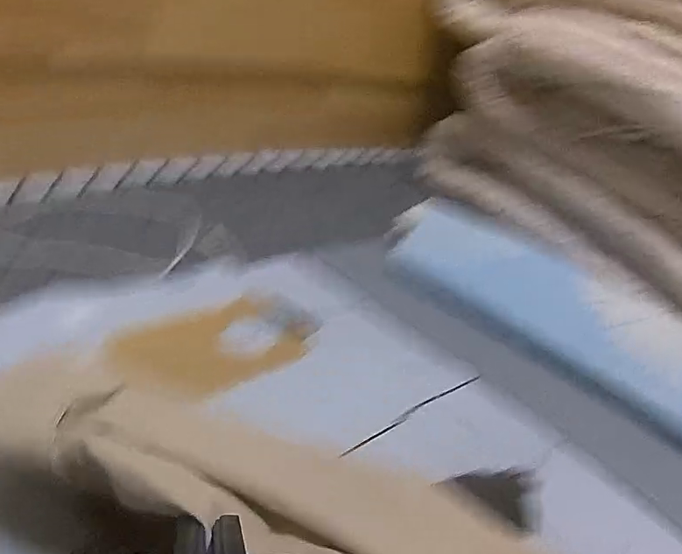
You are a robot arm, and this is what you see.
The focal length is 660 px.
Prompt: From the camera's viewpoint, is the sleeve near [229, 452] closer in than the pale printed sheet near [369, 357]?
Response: yes

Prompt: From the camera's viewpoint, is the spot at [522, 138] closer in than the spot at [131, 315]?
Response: no

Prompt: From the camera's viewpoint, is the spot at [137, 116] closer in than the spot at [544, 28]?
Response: yes

